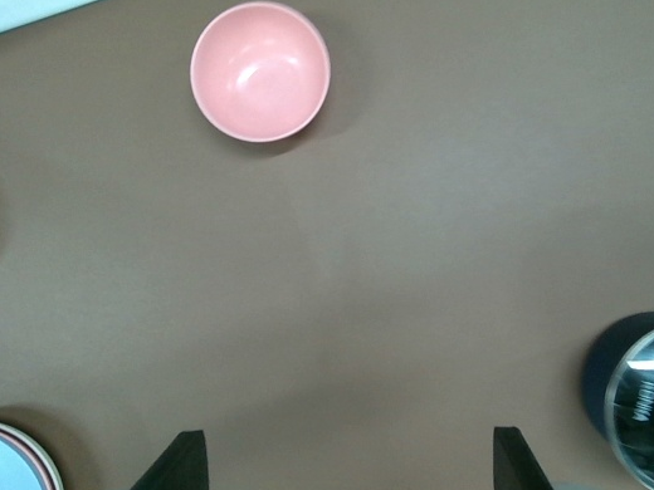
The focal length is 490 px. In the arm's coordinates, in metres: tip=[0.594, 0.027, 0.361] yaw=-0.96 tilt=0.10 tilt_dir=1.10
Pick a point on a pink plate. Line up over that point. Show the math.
Pink plate: pixel (260, 58)
Where the gripper would land: (385, 305)
Error right in the picture ≈ -0.125 m
Error up in the picture ≈ 0.259 m
Picture right, in the arm's axes = (cos(yaw), sin(yaw)) = (cos(-0.96), sin(-0.96)) = (0.574, -0.819)
Picture up, in the arm's axes = (-sin(yaw), cos(yaw)) = (0.819, 0.574)
Move = error right * picture right + error up * picture up = -0.125 * (0.574, -0.819) + 0.259 * (0.819, 0.574) = (0.140, 0.251) m
Goal = tip + move = (0.594, 0.027) + (0.140, 0.251) = (0.734, 0.278) m
Length of the move = sqrt(0.140^2 + 0.251^2) = 0.287 m
Lined up already (within 0.02 m)? 0.287 >= 0.02, so no
